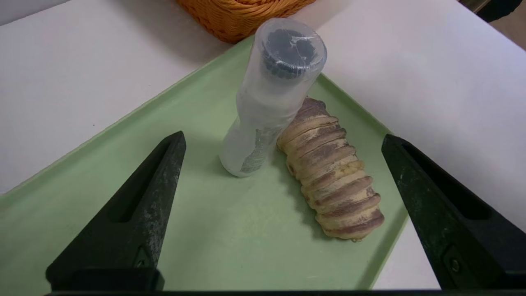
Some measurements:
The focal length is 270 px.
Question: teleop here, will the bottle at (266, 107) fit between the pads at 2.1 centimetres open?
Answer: No

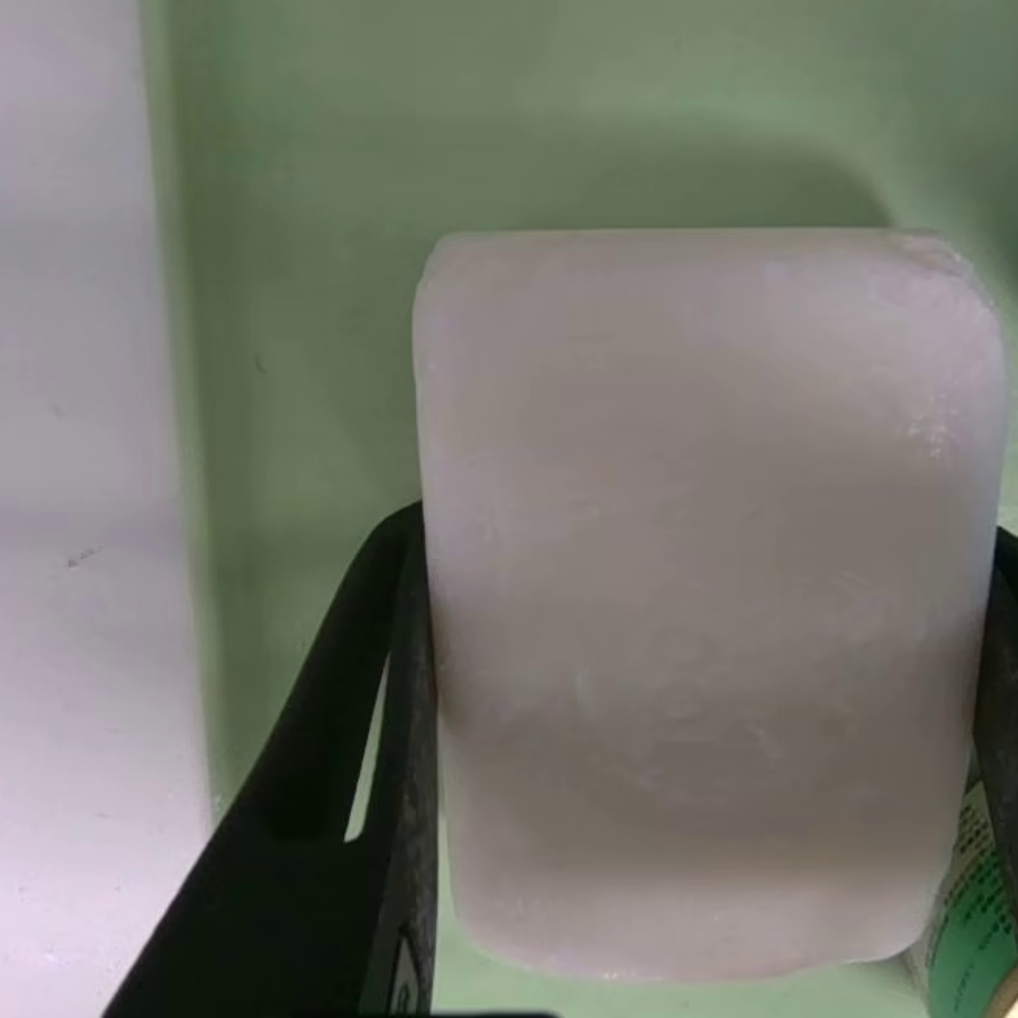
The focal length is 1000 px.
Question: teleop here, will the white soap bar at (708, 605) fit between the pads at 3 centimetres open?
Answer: No

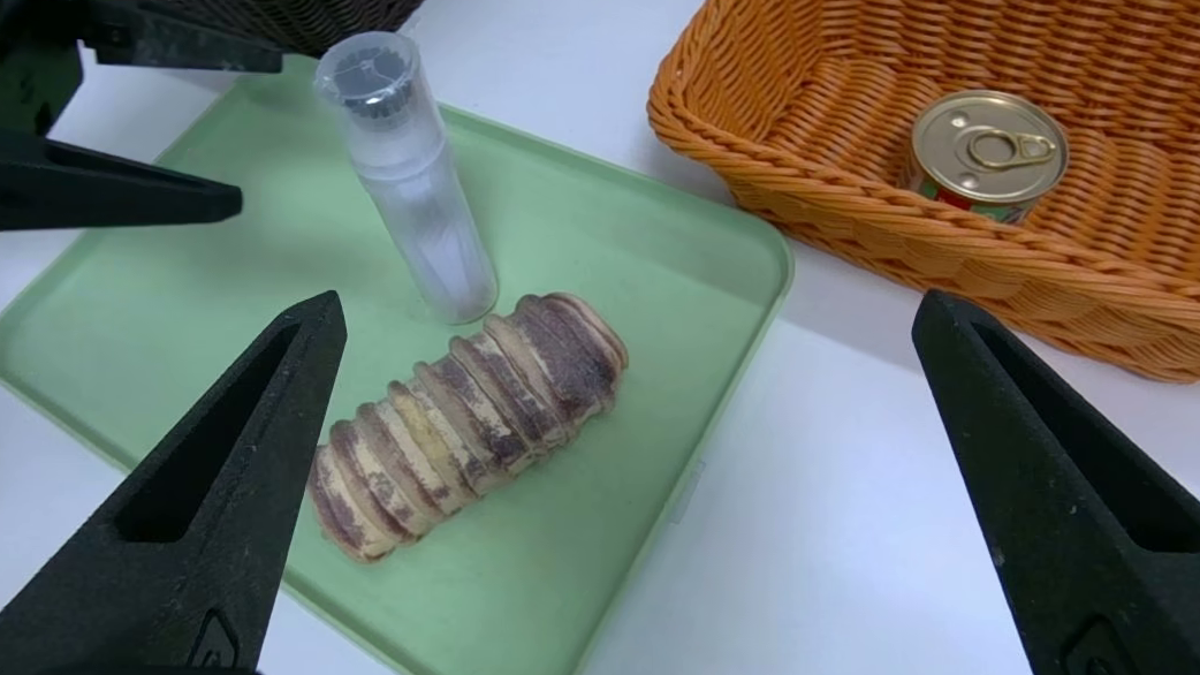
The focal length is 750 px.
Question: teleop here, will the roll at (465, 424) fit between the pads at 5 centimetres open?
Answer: No

